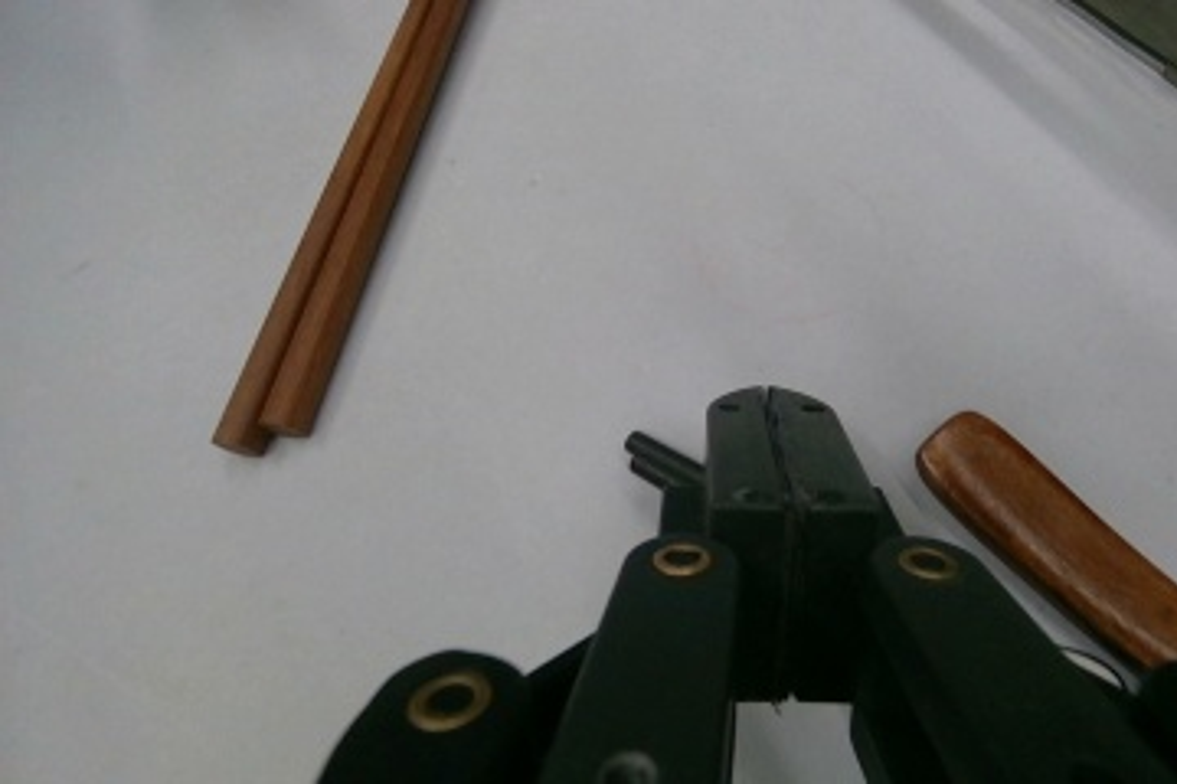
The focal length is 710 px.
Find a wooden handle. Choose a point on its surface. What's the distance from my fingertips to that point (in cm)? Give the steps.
Where the fingertips would meet: at (748, 433), depth ≈ 11.2 cm
Wooden handle: at (998, 488), depth ≈ 11.5 cm
Forward = object depth − fingertip depth = 11.5 − 11.2 = 0.3 cm
Right of the fingertips ≈ 4.1 cm
Down from the fingertips ≈ 0.9 cm
Straight-line distance = √(forward² + right² + down²) = √(0.3² + 4.1² + 0.9²) = 4.2 cm
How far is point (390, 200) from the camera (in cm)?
15.9
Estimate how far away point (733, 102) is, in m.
0.165
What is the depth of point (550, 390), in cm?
13.7
